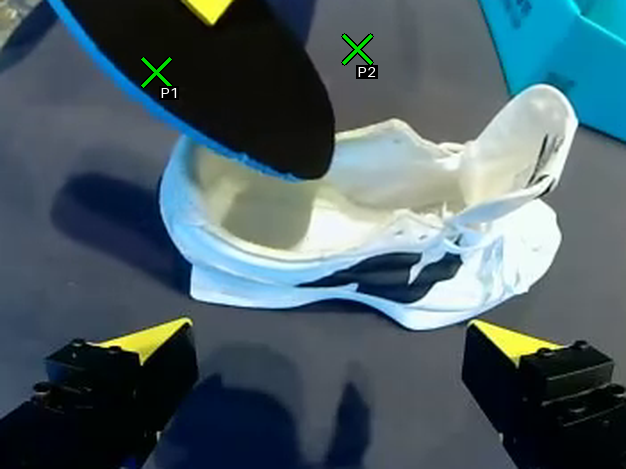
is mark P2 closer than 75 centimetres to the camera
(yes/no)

yes

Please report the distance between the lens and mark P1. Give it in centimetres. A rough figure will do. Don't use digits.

ten centimetres

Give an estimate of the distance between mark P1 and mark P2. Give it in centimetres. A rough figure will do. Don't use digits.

thirty-two centimetres

